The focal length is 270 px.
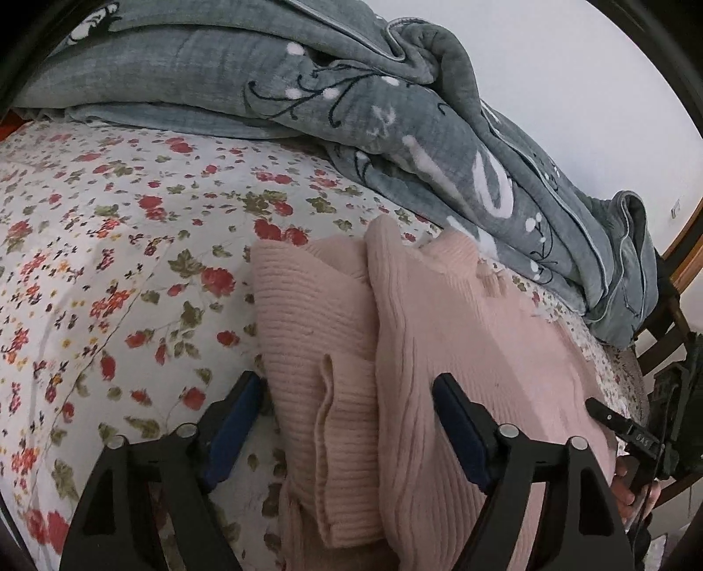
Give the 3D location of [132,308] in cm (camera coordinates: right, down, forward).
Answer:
(-9.9, 0.2, 9.6)

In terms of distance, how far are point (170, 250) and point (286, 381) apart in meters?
0.102

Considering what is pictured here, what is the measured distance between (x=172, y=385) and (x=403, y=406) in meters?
0.092

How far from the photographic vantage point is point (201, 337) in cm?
10.9

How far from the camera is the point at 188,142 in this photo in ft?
0.662

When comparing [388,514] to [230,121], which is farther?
[230,121]

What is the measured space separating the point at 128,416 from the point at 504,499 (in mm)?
125

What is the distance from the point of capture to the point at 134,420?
0.072 m

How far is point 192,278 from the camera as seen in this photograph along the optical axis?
0.124m

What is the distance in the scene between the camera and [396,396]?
0.095 metres

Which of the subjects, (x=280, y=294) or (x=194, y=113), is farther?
(x=194, y=113)

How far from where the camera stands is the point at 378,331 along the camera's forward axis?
0.404 ft

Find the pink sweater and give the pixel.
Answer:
(439,351)

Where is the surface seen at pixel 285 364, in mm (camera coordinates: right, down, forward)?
(-23, 22, 98)

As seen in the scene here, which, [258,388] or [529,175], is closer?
[258,388]

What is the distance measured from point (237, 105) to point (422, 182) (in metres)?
0.219

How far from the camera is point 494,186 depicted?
0.265 metres

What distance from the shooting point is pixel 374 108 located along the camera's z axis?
0.205 meters
